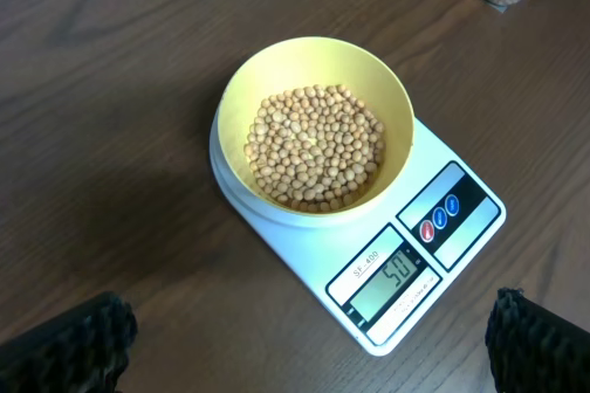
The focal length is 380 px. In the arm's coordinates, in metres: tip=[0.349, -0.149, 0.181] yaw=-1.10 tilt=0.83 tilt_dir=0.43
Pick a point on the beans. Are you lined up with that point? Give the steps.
Beans: at (314, 147)
Going straight down, the gripper lands at: (300, 327)
Offset right in the image ≈ 0.006 m
Offset up in the image ≈ 0.119 m
Image right, in the arm's axes = (cos(yaw), sin(yaw)) = (cos(-1.10), sin(-1.10)) = (0.454, -0.891)
Image up, in the arm's axes = (-sin(yaw), cos(yaw)) = (0.891, 0.454)
Move = offset right × image right + offset up × image up = 0.006 × (0.454, -0.891) + 0.119 × (0.891, 0.454) = (0.109, 0.049) m
New position = tip + move = (0.349, -0.149) + (0.109, 0.049) = (0.458, -0.100) m
Length of the move = √(0.109² + 0.049²) = 0.120 m
Lined up (within 0.02 m)? 0.120 ≥ 0.02, so no
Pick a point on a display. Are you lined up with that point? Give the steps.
Display: at (388, 278)
Going straight down, the gripper lands at: (300, 327)
Offset right in the image ≈ 0.060 m
Offset up in the image ≈ 0.032 m
Image right, in the arm's axes = (cos(yaw), sin(yaw)) = (cos(-1.10), sin(-1.10)) = (0.454, -0.891)
Image up, in the arm's axes = (-sin(yaw), cos(yaw)) = (0.891, 0.454)
Move = offset right × image right + offset up × image up = 0.060 × (0.454, -0.891) + 0.032 × (0.891, 0.454) = (0.056, -0.039) m
New position = tip + move = (0.349, -0.149) + (0.056, -0.039) = (0.405, -0.188) m
Length of the move = √(0.056² + (-0.039)²) = 0.068 m
Lined up (within 0.02 m)? 0.068 ≥ 0.02, so no
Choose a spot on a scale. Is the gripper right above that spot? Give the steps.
Scale: at (287, 253)
Going straight down, the gripper lands at: (300, 327)
Offset right in the image ≈ -0.010 m
Offset up in the image ≈ 0.048 m
Image right, in the arm's axes = (cos(yaw), sin(yaw)) = (cos(-1.10), sin(-1.10)) = (0.454, -0.891)
Image up, in the arm's axes = (-sin(yaw), cos(yaw)) = (0.891, 0.454)
Move = offset right × image right + offset up × image up = -0.010 × (0.454, -0.891) + 0.048 × (0.891, 0.454) = (0.038, 0.031) m
New position = tip + move = (0.349, -0.149) + (0.038, 0.031) = (0.387, -0.118) m
Length of the move = √(0.038² + 0.031²) = 0.049 m
Lined up (within 0.02 m)? 0.049 ≥ 0.02, so no
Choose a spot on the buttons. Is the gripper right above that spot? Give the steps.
Buttons: at (440, 216)
Going straight down, the gripper lands at: (300, 327)
Offset right in the image ≈ 0.103 m
Offset up in the image ≈ 0.079 m
Image right, in the arm's axes = (cos(yaw), sin(yaw)) = (cos(-1.10), sin(-1.10)) = (0.454, -0.891)
Image up, in the arm's axes = (-sin(yaw), cos(yaw)) = (0.891, 0.454)
Move = offset right × image right + offset up × image up = 0.103 × (0.454, -0.891) + 0.079 × (0.891, 0.454) = (0.117, -0.056) m
New position = tip + move = (0.349, -0.149) + (0.117, -0.056) = (0.466, -0.205) m
Length of the move = √(0.117² + (-0.056)²) = 0.130 m
Lined up (within 0.02 m)? 0.130 ≥ 0.02, so no
